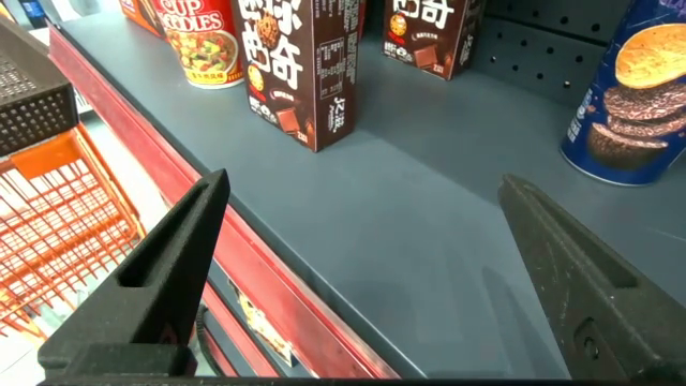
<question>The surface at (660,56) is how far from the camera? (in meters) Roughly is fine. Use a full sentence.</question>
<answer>The camera is separated from the surface at (660,56) by 0.17 m.</answer>
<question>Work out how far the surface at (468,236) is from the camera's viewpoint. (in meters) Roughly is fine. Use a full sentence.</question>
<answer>From where the picture was taken, the surface at (468,236) is about 0.19 m away.</answer>
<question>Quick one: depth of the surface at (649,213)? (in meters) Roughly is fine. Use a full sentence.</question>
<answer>Looking through the camera, the surface at (649,213) is about 0.20 m away.</answer>
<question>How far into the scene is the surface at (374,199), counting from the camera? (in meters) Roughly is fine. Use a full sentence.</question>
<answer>Relative to the camera, the surface at (374,199) sits at a depth of 0.21 m.</answer>
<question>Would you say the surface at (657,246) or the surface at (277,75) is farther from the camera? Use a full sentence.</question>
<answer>From the camera's viewpoint, the farther of the surface at (657,246) and the surface at (277,75) is the surface at (277,75).</answer>
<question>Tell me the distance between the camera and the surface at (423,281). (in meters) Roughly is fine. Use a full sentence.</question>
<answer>The depth of the surface at (423,281) is 0.17 m.</answer>
